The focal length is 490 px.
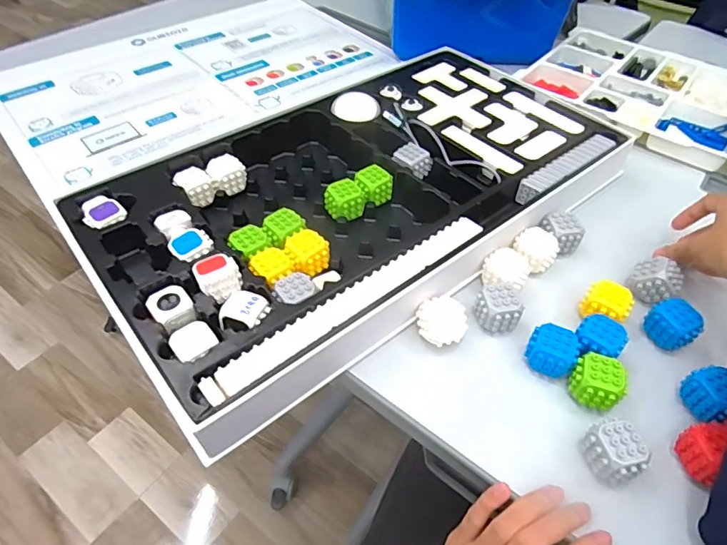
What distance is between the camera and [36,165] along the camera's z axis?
0.564 meters

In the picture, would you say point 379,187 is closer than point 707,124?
Yes

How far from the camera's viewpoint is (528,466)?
386 mm

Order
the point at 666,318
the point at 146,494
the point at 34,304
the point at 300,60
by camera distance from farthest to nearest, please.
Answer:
the point at 34,304 → the point at 146,494 → the point at 300,60 → the point at 666,318

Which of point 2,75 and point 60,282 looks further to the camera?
point 60,282

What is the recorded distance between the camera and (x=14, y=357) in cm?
110.1

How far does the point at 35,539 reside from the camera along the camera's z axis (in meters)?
0.867

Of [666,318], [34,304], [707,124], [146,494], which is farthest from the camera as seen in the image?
[34,304]

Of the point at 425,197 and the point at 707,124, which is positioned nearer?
the point at 425,197

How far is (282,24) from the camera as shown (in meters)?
0.841

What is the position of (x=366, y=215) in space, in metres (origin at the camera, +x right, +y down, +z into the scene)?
(0.003, -0.061, 0.516)

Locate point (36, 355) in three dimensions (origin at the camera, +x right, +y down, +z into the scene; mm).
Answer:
(-746, 190, 1109)

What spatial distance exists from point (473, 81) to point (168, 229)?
1.399ft

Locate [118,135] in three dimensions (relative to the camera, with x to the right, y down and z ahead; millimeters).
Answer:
(-309, -172, 612)

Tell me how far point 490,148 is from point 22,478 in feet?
3.378

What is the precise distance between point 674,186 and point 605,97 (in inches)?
6.47

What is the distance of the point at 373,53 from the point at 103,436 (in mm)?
899

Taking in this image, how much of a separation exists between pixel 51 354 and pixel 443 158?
3.422 ft

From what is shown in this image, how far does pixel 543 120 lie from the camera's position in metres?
0.574

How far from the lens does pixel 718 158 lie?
0.589 metres

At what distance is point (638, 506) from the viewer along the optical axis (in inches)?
13.76

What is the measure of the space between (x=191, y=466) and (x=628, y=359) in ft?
2.717

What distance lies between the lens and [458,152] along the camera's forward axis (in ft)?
1.735
